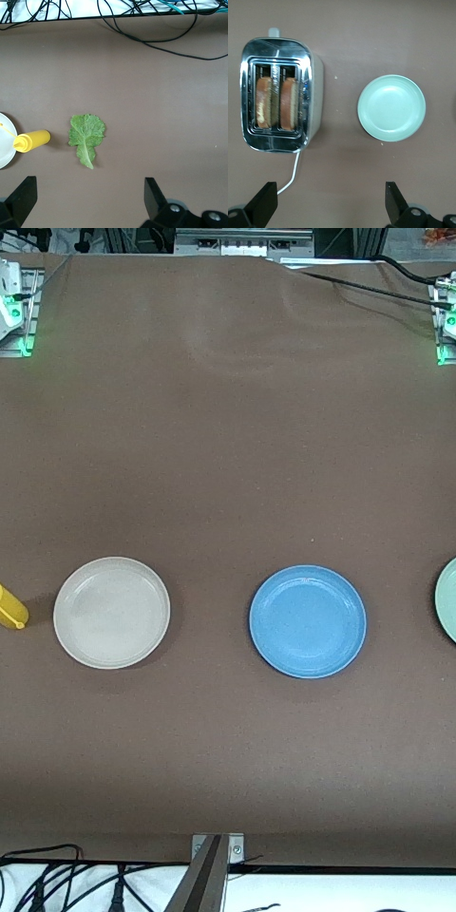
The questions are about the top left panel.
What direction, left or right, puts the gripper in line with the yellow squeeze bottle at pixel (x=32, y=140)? Left, no doubt.
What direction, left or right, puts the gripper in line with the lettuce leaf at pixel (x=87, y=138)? Left, no doubt.
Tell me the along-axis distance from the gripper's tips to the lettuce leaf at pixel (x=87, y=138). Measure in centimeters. I'd say 40.6 cm.
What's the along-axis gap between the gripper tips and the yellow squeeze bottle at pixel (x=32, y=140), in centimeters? About 30.7 cm along the axis.
